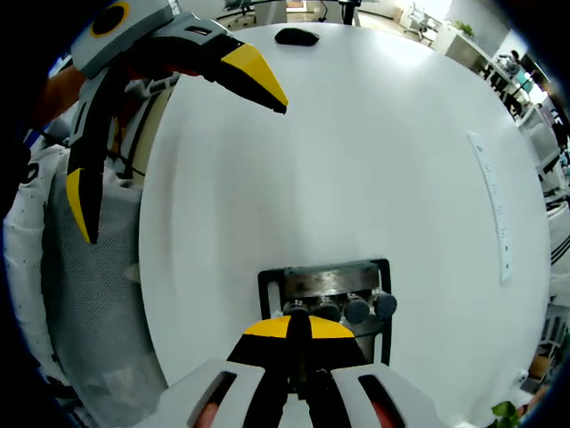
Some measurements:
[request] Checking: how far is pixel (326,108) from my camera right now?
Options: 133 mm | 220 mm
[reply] 220 mm
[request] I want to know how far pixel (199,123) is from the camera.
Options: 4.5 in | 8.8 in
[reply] 8.8 in
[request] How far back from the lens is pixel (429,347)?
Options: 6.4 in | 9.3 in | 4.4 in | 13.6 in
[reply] 6.4 in
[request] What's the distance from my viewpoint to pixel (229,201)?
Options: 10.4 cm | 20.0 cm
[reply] 20.0 cm
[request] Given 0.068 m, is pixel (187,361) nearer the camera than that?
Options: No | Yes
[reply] No
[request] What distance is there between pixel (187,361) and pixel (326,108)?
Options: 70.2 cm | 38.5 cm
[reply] 38.5 cm
